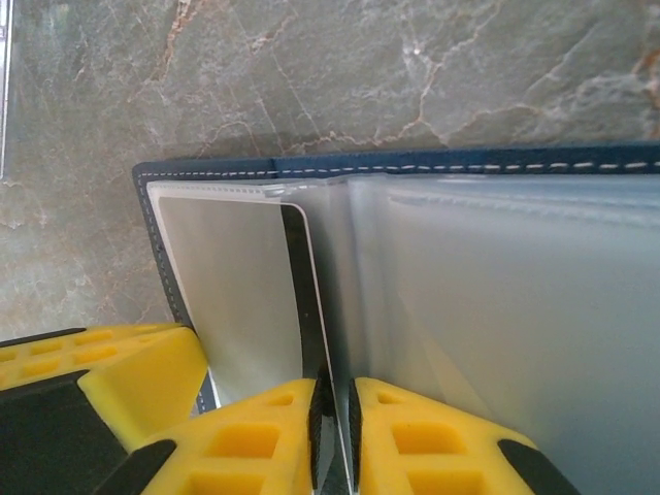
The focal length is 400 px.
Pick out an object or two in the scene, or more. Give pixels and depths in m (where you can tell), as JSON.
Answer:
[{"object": "open card holder", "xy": [413, 165], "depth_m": 0.073}, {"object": "clear sleeve", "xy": [329, 290]}]

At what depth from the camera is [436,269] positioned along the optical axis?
0.074m

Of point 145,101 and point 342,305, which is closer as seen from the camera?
point 342,305

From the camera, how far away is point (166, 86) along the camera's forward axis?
108 millimetres

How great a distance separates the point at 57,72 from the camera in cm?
13.9

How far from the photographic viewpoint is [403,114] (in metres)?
0.073

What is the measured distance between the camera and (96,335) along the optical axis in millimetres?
125

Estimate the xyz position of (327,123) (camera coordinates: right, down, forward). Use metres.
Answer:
(-0.001, -0.025, 0.082)

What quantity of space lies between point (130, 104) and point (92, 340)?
7.2 centimetres

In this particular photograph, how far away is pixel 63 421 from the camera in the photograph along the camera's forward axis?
0.291 feet

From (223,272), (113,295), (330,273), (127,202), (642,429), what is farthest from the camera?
(113,295)

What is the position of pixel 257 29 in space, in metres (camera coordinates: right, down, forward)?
(-0.016, -0.046, 0.085)

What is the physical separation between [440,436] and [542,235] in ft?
0.125

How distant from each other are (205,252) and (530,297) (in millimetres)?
82

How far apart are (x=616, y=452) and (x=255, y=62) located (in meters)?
0.100

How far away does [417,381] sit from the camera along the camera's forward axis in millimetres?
85

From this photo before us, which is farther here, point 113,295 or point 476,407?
point 113,295

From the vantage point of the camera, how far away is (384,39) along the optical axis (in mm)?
71
